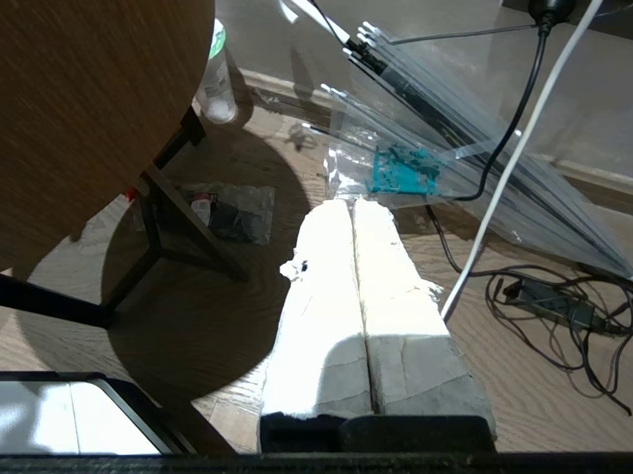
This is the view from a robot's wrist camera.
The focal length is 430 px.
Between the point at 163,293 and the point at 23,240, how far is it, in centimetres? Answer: about 46.2 cm
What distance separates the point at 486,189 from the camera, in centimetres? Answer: about 55.2 cm
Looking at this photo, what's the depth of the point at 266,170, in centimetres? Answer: about 74.8 cm
